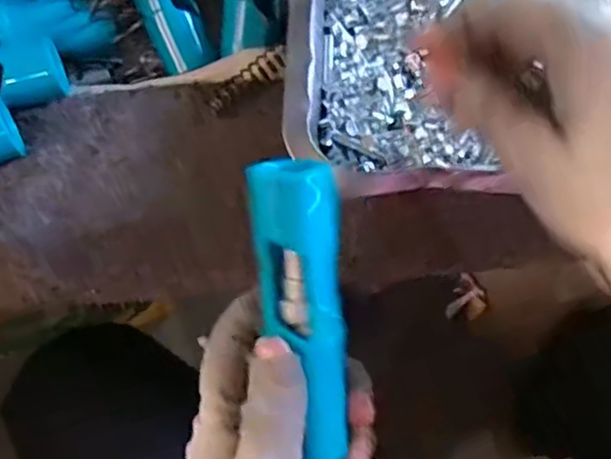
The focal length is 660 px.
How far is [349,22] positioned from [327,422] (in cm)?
19.9

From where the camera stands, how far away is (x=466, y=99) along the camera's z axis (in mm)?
241

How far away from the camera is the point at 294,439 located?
0.228 m

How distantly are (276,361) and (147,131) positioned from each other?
156 mm

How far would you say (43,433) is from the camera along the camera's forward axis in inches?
17.98

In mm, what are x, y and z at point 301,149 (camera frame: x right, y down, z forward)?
(-2, -34, 300)

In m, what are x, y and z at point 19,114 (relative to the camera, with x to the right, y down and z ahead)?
(-0.144, -0.056, 0.345)

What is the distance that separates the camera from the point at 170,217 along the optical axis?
0.333 m

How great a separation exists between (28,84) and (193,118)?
0.264ft

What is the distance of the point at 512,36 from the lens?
0.753ft

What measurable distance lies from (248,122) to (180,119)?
1.32 inches

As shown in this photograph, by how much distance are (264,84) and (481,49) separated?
132mm

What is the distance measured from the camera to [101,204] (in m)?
0.327

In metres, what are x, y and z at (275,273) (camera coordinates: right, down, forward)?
(-0.011, 0.017, 0.241)

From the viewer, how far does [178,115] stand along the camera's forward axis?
338mm

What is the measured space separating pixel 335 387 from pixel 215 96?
0.163 m

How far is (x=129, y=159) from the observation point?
0.331 m

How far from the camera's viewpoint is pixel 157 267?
0.340 metres
